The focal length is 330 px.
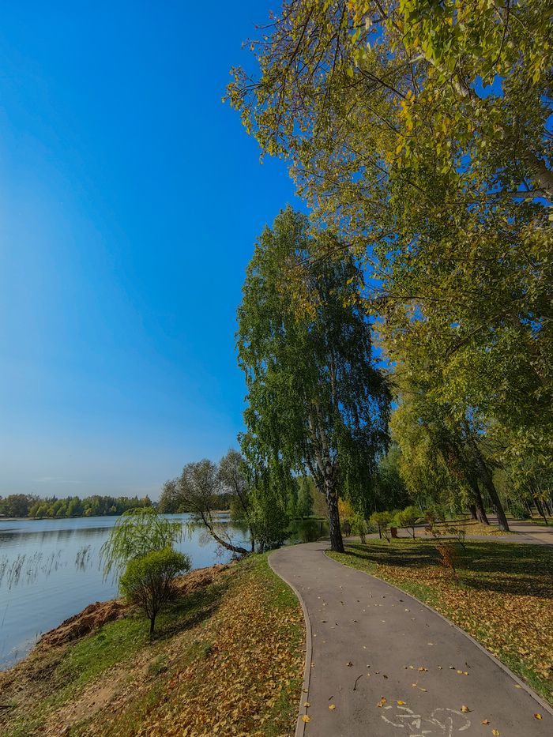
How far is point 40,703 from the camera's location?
7.85 metres

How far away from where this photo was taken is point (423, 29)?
254 cm

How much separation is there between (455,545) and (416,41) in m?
19.3

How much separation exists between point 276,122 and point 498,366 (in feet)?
17.5

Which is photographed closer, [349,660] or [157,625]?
[349,660]

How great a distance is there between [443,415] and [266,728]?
18.4 m

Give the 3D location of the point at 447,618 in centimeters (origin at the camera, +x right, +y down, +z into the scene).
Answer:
(338, 496, 652)

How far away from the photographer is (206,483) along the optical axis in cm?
3019

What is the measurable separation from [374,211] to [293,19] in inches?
156

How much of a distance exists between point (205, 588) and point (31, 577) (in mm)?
15648

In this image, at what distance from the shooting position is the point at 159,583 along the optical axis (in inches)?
407

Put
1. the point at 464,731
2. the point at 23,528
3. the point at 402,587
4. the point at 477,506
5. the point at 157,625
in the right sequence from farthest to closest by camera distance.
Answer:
the point at 23,528 > the point at 477,506 > the point at 157,625 > the point at 402,587 > the point at 464,731

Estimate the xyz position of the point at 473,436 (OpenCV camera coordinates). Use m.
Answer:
(12.10, 4.17, 20.23)

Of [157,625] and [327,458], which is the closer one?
[157,625]

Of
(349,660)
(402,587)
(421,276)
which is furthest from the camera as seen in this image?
(402,587)

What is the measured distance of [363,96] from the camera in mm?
4938

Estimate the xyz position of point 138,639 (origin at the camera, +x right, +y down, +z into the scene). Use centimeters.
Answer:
(-413, 812, 988)

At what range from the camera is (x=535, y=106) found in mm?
4633

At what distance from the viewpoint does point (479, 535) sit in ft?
69.8

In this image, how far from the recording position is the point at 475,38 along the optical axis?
2619 mm

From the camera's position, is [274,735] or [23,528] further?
[23,528]

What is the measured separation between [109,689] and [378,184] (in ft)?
41.5

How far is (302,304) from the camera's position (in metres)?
7.24
